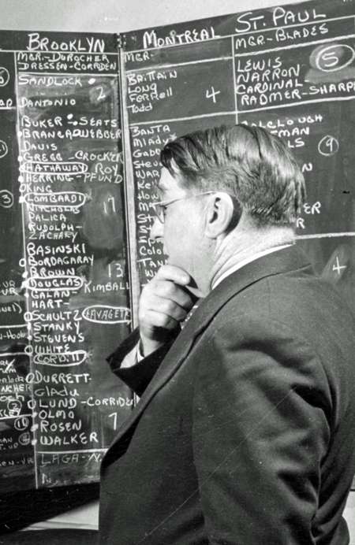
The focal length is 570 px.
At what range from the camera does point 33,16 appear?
265 cm

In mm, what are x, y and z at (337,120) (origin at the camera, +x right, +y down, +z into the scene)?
(646, -617, 2324)

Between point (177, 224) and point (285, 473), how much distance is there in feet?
2.37

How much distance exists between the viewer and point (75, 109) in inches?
103

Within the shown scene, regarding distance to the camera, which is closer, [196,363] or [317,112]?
[196,363]

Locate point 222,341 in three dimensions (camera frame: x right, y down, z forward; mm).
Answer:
(81, 126, 1049)

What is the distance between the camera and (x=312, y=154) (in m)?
2.37

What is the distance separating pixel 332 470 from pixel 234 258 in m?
0.50

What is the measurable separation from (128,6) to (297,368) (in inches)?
86.3

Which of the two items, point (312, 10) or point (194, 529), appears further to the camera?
point (312, 10)

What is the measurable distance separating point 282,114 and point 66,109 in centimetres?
97

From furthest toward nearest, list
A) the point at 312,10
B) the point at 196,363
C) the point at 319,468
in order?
the point at 312,10 > the point at 196,363 > the point at 319,468

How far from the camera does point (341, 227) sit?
233cm

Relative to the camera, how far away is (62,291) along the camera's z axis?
2.63 m

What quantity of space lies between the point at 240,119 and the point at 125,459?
162 centimetres

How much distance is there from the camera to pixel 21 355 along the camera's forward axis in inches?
103

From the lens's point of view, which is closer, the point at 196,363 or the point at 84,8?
the point at 196,363

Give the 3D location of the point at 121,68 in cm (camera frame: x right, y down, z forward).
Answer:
(-26, -95, 265)

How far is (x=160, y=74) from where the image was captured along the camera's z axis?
8.50 feet

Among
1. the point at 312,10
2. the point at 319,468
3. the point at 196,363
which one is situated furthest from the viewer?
the point at 312,10

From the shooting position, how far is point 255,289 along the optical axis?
1191mm

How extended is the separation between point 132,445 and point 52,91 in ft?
6.00

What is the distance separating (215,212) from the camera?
1367mm
